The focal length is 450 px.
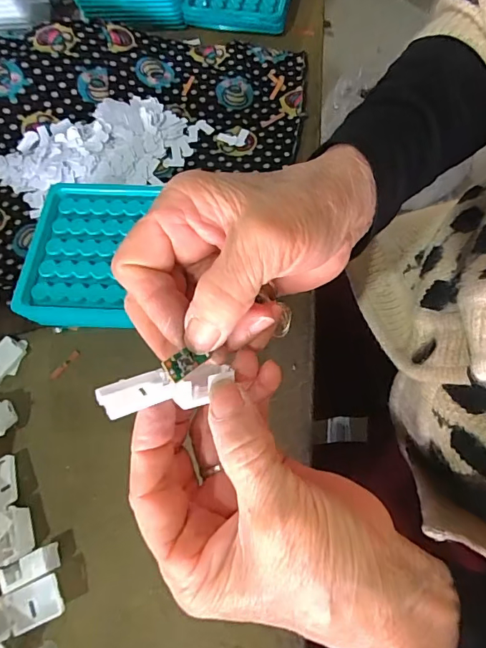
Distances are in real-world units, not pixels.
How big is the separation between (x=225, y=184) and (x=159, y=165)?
189 mm

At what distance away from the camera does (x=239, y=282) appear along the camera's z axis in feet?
0.57

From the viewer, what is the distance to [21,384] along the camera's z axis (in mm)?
316

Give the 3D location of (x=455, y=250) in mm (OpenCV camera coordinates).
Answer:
(160, -56, 323)

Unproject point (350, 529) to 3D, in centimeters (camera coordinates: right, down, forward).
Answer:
(4.2, 7.8, 18.2)

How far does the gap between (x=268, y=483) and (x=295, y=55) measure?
0.37 m

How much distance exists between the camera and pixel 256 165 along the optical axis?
0.35 m

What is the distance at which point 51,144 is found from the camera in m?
0.36

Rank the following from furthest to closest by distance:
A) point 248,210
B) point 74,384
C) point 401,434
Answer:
point 401,434
point 74,384
point 248,210

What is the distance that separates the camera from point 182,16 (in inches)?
15.79

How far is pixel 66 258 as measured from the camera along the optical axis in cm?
30.1

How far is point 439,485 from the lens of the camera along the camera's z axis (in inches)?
11.80

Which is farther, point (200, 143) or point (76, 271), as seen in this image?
point (200, 143)

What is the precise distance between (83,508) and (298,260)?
20.3cm

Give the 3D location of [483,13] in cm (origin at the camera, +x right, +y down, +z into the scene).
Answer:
(14.9, -19.2, 24.8)

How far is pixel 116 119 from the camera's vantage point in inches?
14.24

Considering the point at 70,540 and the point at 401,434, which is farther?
the point at 401,434

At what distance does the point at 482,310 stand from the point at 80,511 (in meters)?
0.25

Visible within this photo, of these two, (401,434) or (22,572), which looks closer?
(22,572)

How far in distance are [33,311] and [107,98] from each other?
0.651ft

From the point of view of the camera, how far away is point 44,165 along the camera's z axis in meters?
0.35

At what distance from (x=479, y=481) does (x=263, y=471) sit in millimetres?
171

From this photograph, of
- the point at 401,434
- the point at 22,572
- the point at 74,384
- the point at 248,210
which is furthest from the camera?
the point at 401,434
